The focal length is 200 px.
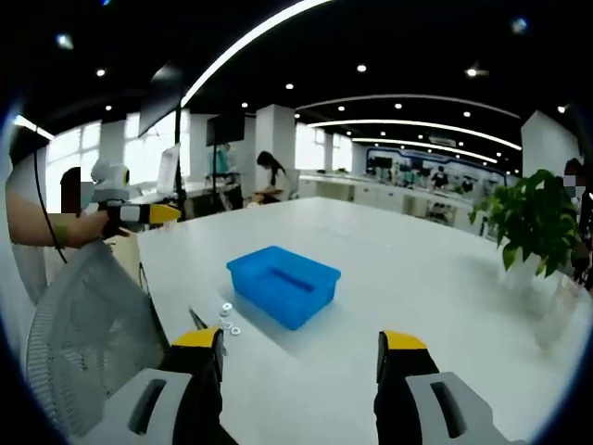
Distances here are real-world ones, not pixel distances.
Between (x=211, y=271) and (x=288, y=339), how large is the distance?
0.810 ft

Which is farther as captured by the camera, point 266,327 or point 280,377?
point 266,327

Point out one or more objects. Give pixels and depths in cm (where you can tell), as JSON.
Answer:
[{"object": "potted plant", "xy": [532, 217]}, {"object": "washers", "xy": [227, 325], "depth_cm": 25.7}, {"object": "container", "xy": [282, 282], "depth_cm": 37.2}]

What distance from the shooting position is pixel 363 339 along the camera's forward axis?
24.0 centimetres

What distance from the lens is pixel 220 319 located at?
0.268 m

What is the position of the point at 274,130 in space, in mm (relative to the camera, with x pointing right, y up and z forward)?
(-522, 2306, 3736)

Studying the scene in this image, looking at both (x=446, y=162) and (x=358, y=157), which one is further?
(x=358, y=157)

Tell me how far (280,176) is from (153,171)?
9.518 feet

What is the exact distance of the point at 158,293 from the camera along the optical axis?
300 mm

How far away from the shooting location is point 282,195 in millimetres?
2474

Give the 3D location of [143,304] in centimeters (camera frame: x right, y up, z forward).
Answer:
(-28.5, -12.2, 25.9)

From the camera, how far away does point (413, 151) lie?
4.395m

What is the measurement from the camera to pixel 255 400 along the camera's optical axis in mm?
152

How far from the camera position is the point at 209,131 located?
1739 millimetres

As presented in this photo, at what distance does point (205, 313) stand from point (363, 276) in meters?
0.320

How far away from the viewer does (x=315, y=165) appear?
5644mm

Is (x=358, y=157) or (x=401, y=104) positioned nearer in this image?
(x=401, y=104)

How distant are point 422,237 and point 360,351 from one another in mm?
603
